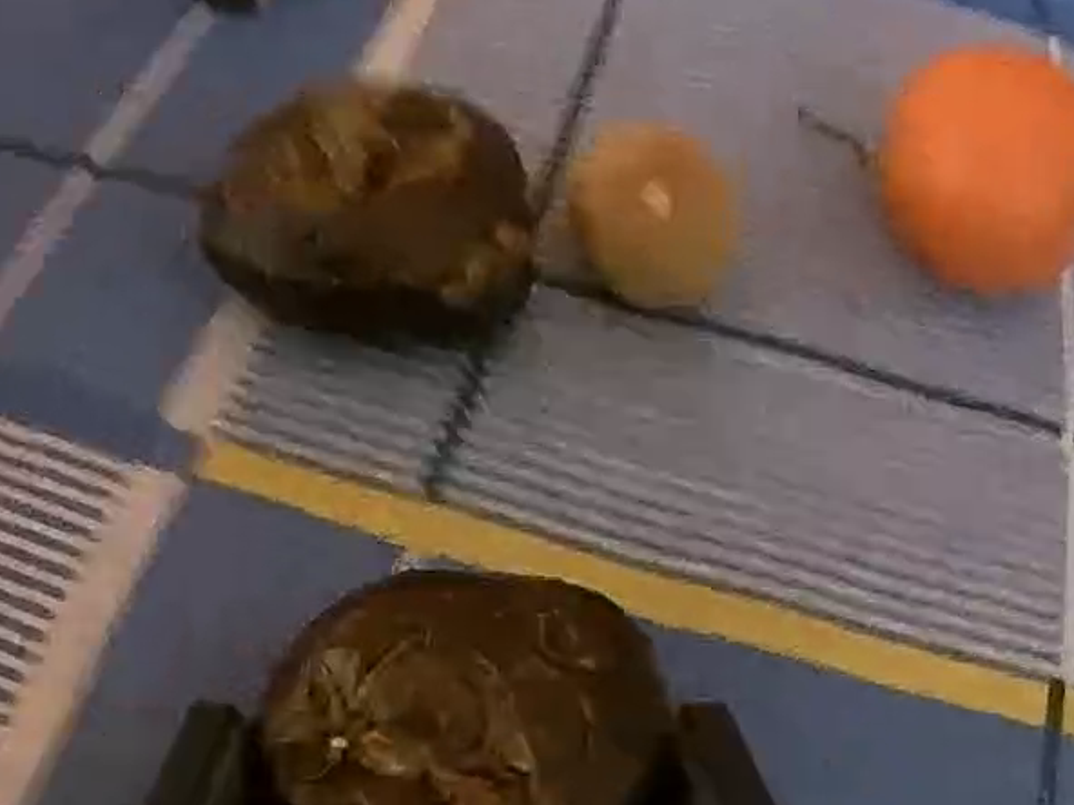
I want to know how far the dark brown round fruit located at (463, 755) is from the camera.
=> 10.3 cm
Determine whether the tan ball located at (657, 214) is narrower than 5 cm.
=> Yes
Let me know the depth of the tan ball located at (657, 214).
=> 15.5 cm
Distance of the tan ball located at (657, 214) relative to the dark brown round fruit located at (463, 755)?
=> 8.6 cm
